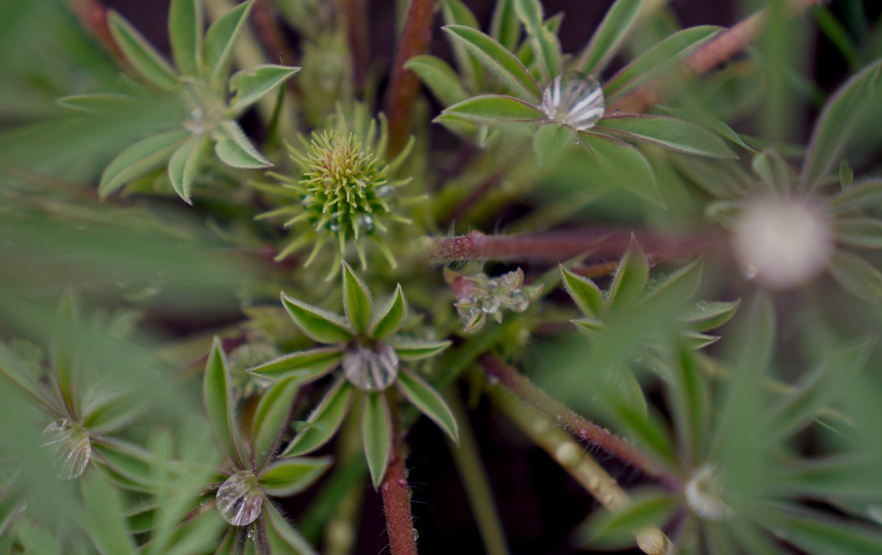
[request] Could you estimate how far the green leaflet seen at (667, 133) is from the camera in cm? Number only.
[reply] 10.0
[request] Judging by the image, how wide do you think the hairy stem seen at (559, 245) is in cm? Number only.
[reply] 0.4
